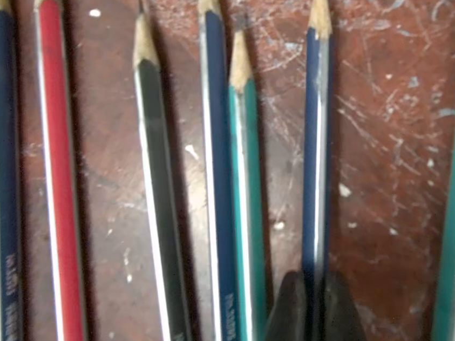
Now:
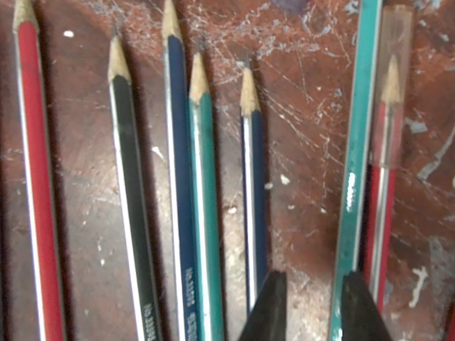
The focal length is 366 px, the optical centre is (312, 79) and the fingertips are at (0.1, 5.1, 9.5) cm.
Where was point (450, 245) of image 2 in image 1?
out of view
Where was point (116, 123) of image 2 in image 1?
[142, 116]
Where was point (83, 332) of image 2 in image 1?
out of view
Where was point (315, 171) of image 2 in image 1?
[383, 181]
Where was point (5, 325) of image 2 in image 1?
out of view
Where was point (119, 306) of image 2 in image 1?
[147, 332]
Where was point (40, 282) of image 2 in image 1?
[60, 296]
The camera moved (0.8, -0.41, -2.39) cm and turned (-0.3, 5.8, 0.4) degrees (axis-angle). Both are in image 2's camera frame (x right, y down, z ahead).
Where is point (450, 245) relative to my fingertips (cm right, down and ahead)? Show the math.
In image 1: out of view, so can't triangulate
Depth ≈ 11.9 cm
Right of the camera ≈ 4.5 cm
Down from the camera ≈ 5.0 cm
Offset = (right, down, depth) − fingertips = (4.5, 5.0, 11.9) − (0.1, 5.1, 9.5) = (4.4, -0.1, 2.4) cm
Between the fingers? no
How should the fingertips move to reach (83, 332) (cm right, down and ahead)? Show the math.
In image 1: out of view, so can't triangulate
Depth ≈ 12.8 cm
Right of the camera ≈ -8.0 cm
Down from the camera ≈ 8.3 cm
Offset = (right, down, depth) − fingertips = (-8.0, 8.3, 12.8) − (0.1, 5.1, 9.5) = (-8.1, 3.2, 3.3) cm
Between the fingers? no
